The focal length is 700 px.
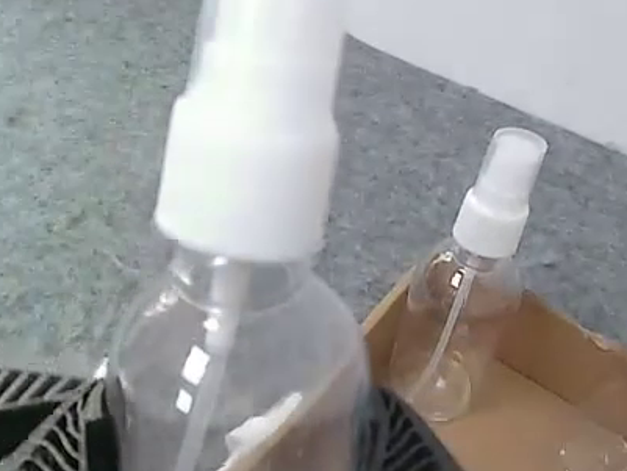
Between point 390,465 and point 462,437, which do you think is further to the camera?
point 462,437

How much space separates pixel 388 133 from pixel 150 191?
0.591ft

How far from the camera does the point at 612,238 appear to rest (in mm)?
480

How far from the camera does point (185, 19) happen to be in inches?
23.35

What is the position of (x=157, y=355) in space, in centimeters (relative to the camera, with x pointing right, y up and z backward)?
(-2.6, -2.0, -11.7)

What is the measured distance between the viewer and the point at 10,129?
486mm

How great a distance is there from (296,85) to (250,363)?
0.05 meters

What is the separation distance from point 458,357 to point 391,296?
1.74 inches

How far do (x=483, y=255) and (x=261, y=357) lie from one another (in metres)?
0.19

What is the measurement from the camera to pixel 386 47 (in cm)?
58.7

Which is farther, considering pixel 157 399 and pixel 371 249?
pixel 371 249

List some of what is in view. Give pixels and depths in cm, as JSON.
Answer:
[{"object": "held bottle", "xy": [230, 407], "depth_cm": 11.5}]

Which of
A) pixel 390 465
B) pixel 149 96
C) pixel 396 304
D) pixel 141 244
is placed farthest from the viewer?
pixel 149 96

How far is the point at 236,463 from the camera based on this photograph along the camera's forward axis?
11.9 cm

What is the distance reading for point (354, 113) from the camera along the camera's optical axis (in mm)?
535

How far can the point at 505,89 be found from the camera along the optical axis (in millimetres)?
552

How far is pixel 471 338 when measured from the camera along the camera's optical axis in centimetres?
32.3

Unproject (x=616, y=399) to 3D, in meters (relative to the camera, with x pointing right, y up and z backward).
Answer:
(0.149, -0.081, -0.355)
